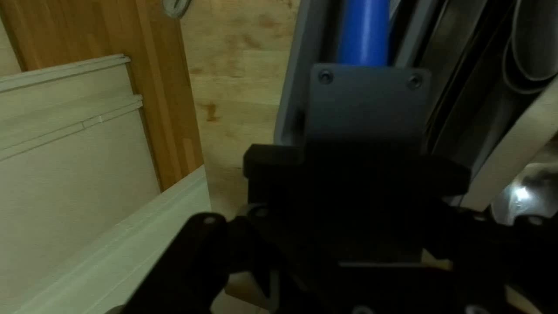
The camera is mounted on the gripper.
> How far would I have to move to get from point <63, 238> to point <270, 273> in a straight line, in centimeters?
159.2 centimeters or so.
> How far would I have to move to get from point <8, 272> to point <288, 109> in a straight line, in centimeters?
148.2 centimeters or so.
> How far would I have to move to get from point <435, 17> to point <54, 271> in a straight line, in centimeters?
66.5 centimeters or so.
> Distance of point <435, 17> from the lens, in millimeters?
185 millimeters or so.
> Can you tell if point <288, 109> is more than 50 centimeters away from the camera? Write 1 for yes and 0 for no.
0
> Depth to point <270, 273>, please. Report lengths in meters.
Around 0.107 meters.
